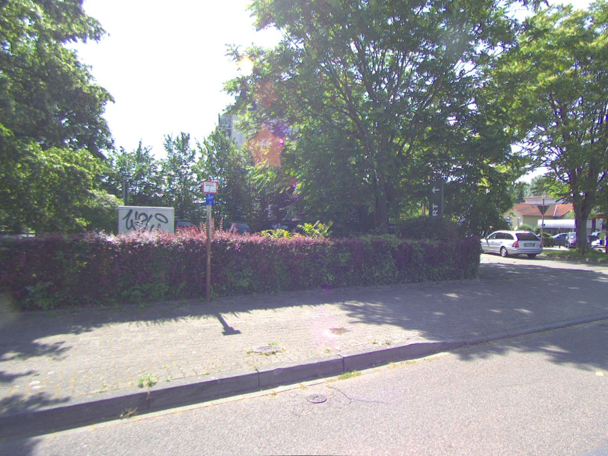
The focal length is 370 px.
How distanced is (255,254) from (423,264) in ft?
15.3

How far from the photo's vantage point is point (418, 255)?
934 centimetres

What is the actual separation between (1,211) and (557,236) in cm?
5245

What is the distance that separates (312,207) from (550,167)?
1602 cm

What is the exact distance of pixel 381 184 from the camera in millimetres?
15363

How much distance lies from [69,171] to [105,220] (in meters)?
3.41

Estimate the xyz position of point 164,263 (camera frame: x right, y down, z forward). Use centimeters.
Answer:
(-234, 57, 630)

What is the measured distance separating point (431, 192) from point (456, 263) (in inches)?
119

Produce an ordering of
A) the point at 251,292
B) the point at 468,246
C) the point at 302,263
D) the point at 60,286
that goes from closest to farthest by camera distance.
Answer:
the point at 60,286 < the point at 251,292 < the point at 302,263 < the point at 468,246

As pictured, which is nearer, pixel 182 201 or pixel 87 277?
pixel 87 277

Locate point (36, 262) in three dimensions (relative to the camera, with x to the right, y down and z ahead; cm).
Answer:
(-388, 48, 547)

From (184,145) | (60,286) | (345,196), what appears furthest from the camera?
(184,145)

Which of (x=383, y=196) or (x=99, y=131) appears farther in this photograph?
(x=99, y=131)

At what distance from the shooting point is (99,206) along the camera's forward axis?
11106 millimetres

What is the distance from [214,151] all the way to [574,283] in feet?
78.4

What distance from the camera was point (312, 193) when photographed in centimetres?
1543

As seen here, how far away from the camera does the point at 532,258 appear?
17.4 metres

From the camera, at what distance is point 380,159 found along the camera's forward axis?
12.0m

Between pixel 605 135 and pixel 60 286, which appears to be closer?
pixel 60 286

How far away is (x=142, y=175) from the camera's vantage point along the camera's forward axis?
29248 mm

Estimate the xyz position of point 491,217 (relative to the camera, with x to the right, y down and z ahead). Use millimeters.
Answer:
(13544, -756, 26873)

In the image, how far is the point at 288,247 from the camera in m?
7.54

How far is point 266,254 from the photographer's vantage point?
7.28m
